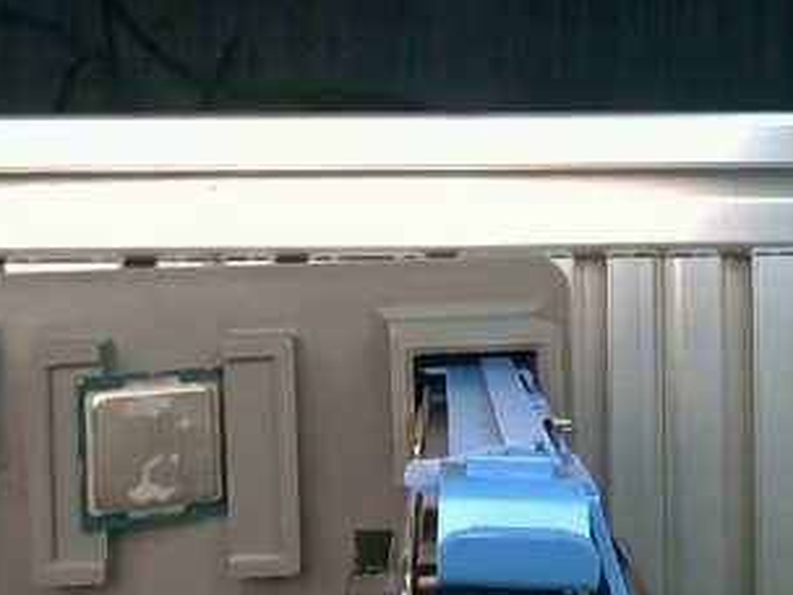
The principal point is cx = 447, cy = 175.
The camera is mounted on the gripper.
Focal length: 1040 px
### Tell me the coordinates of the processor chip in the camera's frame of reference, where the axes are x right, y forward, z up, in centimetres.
(-7.3, 25.4, -6.7)

